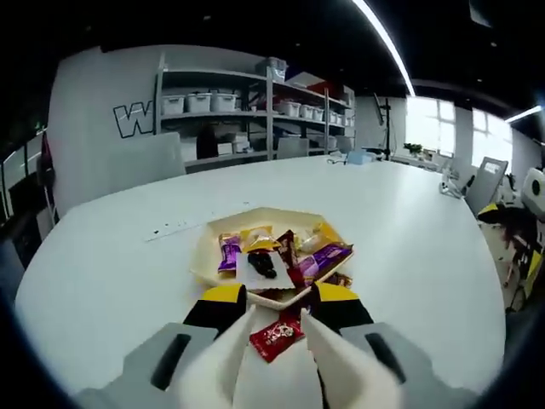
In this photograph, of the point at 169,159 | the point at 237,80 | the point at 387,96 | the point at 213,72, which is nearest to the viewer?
the point at 169,159

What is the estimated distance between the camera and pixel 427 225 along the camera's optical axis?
0.303 meters

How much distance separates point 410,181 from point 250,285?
0.897m

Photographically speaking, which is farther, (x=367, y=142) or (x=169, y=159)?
(x=367, y=142)

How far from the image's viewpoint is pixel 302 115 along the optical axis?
265.0 cm

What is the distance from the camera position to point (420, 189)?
585mm

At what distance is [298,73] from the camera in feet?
10.090

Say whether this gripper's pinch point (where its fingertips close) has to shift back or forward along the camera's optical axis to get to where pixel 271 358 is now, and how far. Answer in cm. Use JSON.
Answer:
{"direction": "back", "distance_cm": 1.9}

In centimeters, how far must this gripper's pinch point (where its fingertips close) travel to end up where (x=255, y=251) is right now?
9.7

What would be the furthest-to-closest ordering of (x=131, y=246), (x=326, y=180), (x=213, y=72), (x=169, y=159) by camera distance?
1. (x=213, y=72)
2. (x=169, y=159)
3. (x=326, y=180)
4. (x=131, y=246)

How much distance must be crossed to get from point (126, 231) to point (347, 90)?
555.4 centimetres

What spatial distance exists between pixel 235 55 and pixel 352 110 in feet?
10.693

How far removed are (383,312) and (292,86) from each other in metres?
2.876

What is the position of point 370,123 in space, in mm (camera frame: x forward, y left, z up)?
(4614, -2914, 2516)

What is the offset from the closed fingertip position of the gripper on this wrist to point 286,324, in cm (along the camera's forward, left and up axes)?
(0.5, -1.1, -5.1)

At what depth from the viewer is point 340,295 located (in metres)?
0.077

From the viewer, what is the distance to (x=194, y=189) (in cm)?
58.0

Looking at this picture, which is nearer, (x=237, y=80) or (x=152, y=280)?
(x=152, y=280)

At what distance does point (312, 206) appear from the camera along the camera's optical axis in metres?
0.423

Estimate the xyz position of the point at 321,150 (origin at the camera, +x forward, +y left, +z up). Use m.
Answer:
(3.282, -0.863, 1.057)

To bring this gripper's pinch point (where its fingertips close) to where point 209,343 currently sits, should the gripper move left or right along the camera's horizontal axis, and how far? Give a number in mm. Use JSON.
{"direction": "left", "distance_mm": 23}

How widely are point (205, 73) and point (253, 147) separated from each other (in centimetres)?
153.2

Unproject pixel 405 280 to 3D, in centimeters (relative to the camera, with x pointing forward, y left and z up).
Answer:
(17.5, -16.8, -9.8)

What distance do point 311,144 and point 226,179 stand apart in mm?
3238

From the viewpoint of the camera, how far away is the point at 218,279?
0.190 m

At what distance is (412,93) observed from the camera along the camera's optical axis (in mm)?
3019

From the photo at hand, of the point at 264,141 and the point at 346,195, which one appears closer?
the point at 346,195
